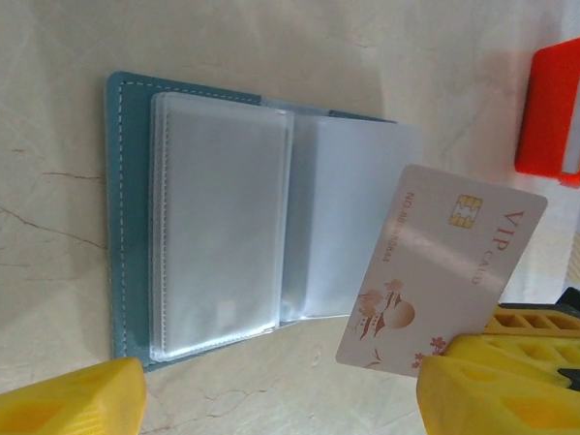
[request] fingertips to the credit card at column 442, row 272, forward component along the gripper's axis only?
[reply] 2.1 in
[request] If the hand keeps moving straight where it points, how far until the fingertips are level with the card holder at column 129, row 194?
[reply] 1.9 in
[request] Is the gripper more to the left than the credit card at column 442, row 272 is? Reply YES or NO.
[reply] YES
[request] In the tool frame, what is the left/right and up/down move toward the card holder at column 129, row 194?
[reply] Left: 1.9 in, then up: 1.2 in
